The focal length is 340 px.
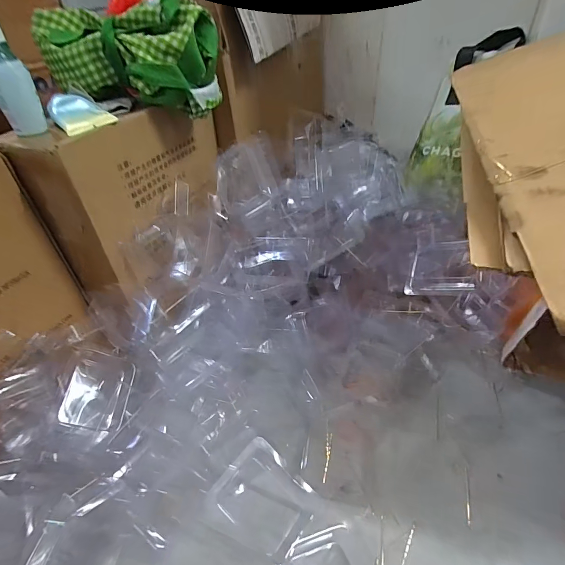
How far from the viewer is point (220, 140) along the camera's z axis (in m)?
0.57

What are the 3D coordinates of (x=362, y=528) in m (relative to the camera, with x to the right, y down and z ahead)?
(0.070, 0.220, 0.286)

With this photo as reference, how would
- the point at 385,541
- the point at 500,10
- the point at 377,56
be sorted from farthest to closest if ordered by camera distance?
the point at 377,56 > the point at 500,10 > the point at 385,541

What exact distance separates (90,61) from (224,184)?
7.91 inches

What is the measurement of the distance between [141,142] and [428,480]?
18.87 inches

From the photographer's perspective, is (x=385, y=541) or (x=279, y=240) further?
(x=279, y=240)

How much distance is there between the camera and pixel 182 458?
1.097 ft

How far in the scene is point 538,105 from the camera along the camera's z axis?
1.109ft

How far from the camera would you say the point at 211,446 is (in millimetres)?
349

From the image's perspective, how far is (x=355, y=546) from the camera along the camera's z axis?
276mm

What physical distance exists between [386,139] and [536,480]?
0.69m

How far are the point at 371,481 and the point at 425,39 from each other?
2.475 ft

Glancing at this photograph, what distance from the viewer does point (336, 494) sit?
0.31 metres

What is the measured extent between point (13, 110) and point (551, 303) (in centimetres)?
48.7

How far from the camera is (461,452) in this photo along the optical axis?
13.42 inches

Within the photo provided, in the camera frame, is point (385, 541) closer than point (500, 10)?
Yes

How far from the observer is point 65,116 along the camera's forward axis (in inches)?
15.30

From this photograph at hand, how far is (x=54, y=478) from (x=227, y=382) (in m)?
0.20

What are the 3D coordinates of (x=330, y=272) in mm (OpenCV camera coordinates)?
(66, -9, 500)

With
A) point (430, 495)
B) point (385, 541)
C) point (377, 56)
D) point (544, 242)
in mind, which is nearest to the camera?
point (544, 242)

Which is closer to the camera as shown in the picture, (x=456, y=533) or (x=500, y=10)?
(x=456, y=533)

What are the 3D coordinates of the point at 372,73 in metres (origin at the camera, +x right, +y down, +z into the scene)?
(0.175, -0.411, 0.757)

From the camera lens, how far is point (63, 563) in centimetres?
26.6
